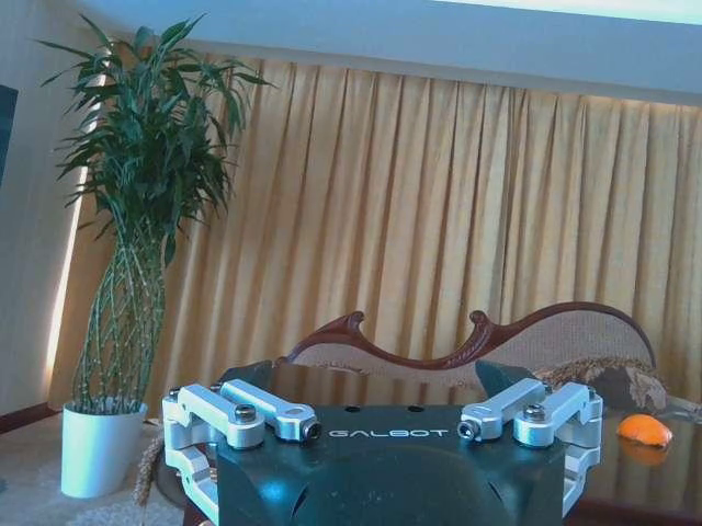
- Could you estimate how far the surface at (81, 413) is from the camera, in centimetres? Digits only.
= 180.6
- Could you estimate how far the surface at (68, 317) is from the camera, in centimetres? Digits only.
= 257.8
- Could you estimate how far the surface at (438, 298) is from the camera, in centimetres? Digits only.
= 253.0
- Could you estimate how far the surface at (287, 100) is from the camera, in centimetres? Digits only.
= 266.0
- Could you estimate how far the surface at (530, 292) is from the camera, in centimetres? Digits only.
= 257.3
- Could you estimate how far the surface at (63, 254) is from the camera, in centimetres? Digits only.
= 255.5
